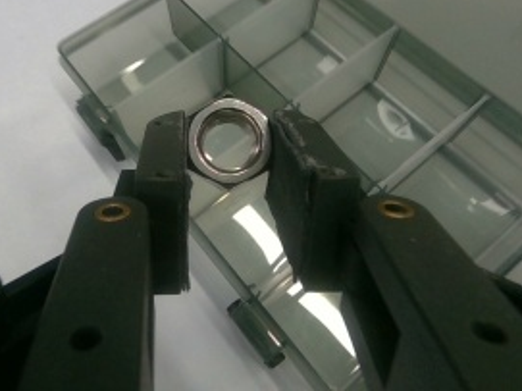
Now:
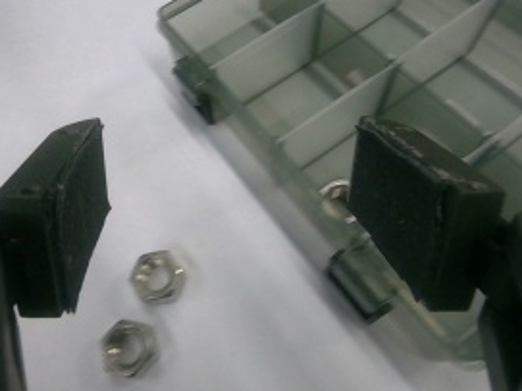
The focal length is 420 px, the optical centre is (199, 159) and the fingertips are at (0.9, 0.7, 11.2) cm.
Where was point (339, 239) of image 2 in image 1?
[239, 288]
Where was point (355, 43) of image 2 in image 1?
[257, 78]
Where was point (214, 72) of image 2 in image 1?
[113, 114]
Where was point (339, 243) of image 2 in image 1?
[240, 292]
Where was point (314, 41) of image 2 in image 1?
[224, 72]
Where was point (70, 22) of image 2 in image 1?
out of view
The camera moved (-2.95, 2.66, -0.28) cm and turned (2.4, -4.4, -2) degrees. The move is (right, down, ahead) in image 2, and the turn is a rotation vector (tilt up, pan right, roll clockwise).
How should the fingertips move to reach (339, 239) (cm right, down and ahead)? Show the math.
In image 1: (239, 288)
Lens distortion: small
Corrected for the turn = (239, 288) rotated by (-2.4, 4.4, 2) degrees = (268, 311)
Shift in y = 311 - 239 = 72 px
Pixels from centre = 311 - 159 = 152 px
Depth = (focal length * move down - pixels from centre * move ahead) / shift = (420 * 2.66 - 152 * (-0.28)) / 72 = (1117.2 - (-42.56)) / 72 = 1159.76 / 72 = 16.1 cm
Right of the camera = (x - centre x) * depth / focal length = (339 - 199) * 16.1 / 420 = 5.4 cm
Down from the camera = (y - centre y) * depth / focal length = (239 - 159) * 16.1 / 420 = 3.1 cm
From the fingertips = (right, down, depth) - fingertips = (5.4, 3.1, 16.1) - (0.9, 0.7, 11.2) = (4.5, 2.4, 4.9) cm
Between the fingers? no
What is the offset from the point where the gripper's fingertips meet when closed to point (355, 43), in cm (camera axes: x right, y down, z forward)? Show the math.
In image 1: (257, 78)
Lens distortion: small
Corrected for the turn = (257, 78) rotated by (-2.4, 4.4, 2) degrees = (292, 98)
Shift in x = 292 - 355 = -63 px
Pixels from centre = 292 - 199 = 93 px
Depth = (focal length * move right - pixels from centre * move ahead) / shift = (420 * (-2.95) - 93 * (-0.28)) / (-63) = (-1239 - (-26.04)) / (-63) = -1212.96 / (-63) = 19.3 cm
Right of the camera = (x - centre x) * depth / focal length = (355 - 199) * 19.3 / 420 = 7.2 cm
Down from the camera = (y - centre y) * depth / focal length = (43 - 159) * 19.3 / 420 = -5.3 cm
From the fingertips = (right, down, depth) - fingertips = (7.2, -5.3, 19.3) - (0.9, 0.7, 11.2) = (6.3, -6.0, 8.1) cm
Between the fingers? no
